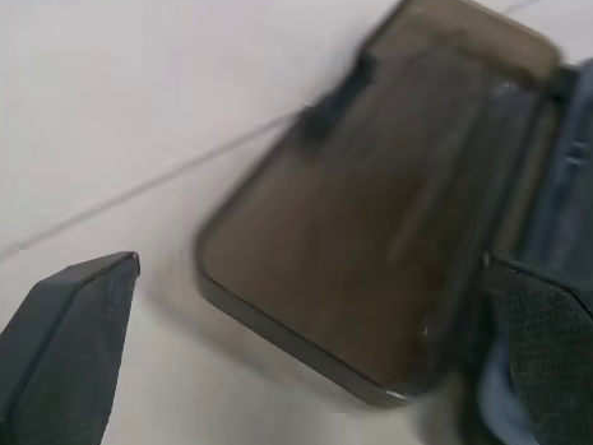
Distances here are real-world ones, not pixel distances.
The Euclidean distance from the spot at pixel <78, 360> to the spot at pixel <355, 344> measures 9.2cm.
From the lens, the spot at pixel <355, 344> is about 14.6cm away.
The camera is separated from the spot at pixel <78, 360> by 6.9cm.
